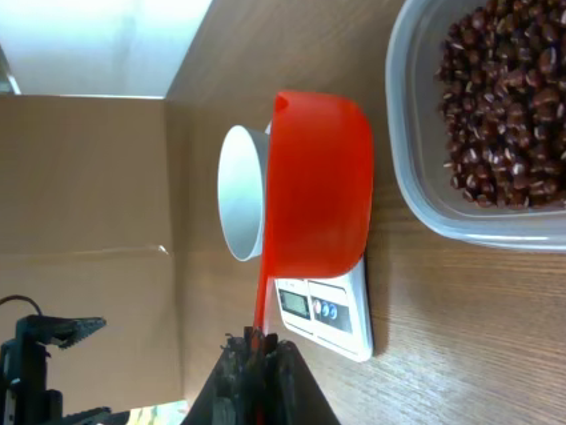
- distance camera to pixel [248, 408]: 6.5 cm
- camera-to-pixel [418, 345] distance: 31.0 cm
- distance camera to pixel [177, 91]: 101.9 cm
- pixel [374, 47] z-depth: 33.7 cm
